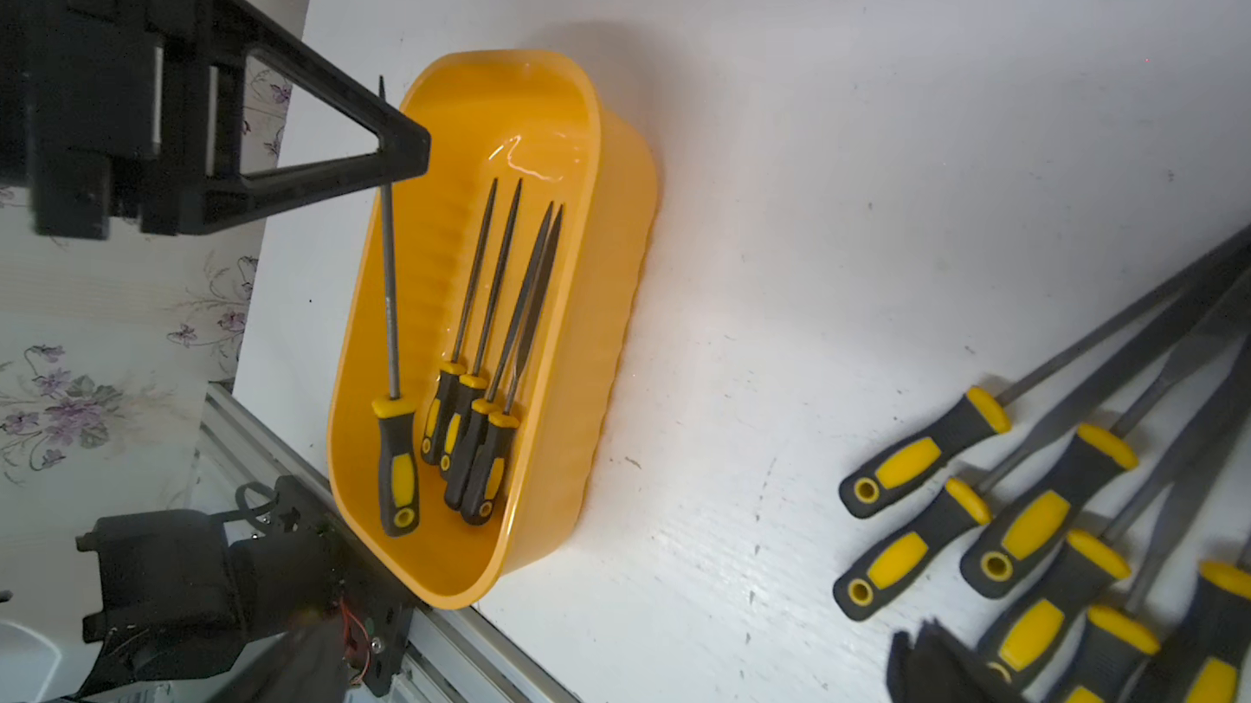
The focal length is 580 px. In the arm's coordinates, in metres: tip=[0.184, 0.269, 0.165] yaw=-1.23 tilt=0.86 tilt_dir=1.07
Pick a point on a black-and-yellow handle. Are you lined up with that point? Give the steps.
Black-and-yellow handle: at (1180, 702)
Spot straight below the gripper: (858, 520)
Error right in the image ≈ 0.082 m
Error up in the image ≈ -0.035 m
Image right, in the arm's axes = (cos(yaw), sin(yaw)) = (cos(-1.23), sin(-1.23)) = (0.334, -0.942)
Image up, in the arm's axes = (-sin(yaw), cos(yaw)) = (0.942, 0.334)
Move = error right × image right + error up × image up = 0.082 × (0.334, -0.942) + (-0.035) × (0.942, 0.334) = (-0.006, -0.089) m
New position = tip + move = (0.184, 0.269) + (-0.006, -0.089) = (0.178, 0.180) m
Distance to move = √((-0.006)² + (-0.089)²) = 0.089 m
Lined up (within 0.02 m)? 0.089 ≥ 0.02, so no
